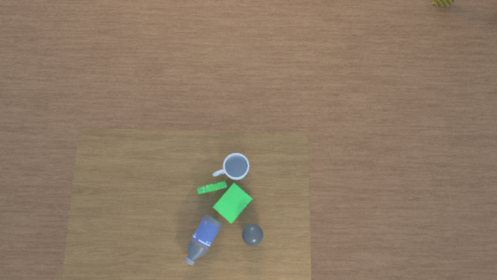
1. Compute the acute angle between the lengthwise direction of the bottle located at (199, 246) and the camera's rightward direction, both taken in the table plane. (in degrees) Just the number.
60
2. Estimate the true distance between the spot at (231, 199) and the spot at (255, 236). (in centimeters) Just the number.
14.3
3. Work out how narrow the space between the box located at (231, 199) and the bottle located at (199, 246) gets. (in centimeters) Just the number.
1.8
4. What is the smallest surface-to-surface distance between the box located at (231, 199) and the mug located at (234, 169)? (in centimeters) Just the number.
1.0
